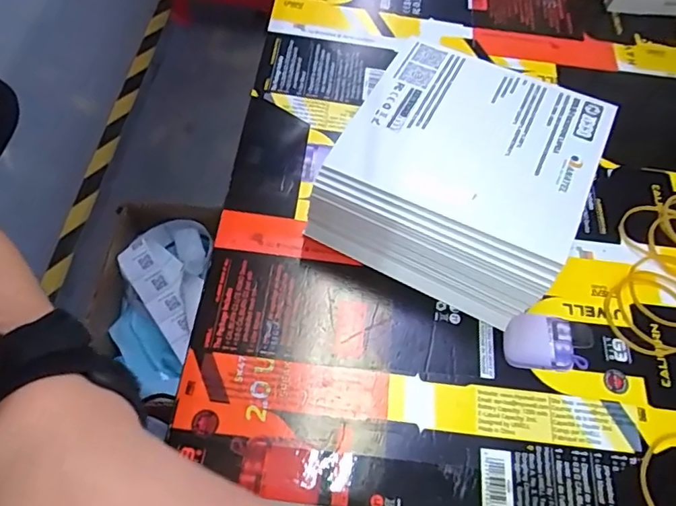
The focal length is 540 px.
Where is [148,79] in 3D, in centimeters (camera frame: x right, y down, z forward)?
(-49.9, -45.7, 141.4)

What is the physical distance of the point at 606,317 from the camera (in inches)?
11.40

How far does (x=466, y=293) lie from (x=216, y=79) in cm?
128.8

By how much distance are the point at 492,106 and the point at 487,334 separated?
0.121 m

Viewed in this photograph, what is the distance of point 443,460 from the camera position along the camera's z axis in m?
0.248

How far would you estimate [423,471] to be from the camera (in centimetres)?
24.5

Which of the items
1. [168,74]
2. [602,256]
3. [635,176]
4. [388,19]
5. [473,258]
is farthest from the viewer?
[168,74]

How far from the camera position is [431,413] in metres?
0.257

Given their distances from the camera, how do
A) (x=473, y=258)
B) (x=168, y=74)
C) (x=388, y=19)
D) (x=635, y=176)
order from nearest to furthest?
(x=473, y=258) < (x=635, y=176) < (x=388, y=19) < (x=168, y=74)

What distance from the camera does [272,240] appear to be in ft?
0.974

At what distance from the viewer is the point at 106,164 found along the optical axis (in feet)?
4.150

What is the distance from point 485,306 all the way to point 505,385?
41 millimetres

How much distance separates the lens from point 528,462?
25.0 centimetres

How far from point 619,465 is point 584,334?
6.5cm

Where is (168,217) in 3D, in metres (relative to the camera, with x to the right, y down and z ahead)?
(-0.237, -0.050, 0.751)

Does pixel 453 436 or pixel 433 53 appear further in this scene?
pixel 433 53

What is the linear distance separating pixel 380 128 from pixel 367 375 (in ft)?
0.409

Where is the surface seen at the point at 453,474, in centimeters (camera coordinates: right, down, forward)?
(5.3, 10.1, 24.5)

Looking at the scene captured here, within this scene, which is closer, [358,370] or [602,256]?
[358,370]

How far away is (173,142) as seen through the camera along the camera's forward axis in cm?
138.7

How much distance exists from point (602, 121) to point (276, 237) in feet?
0.604

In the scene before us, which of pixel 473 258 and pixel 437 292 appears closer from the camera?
pixel 473 258

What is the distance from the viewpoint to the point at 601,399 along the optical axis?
267 mm
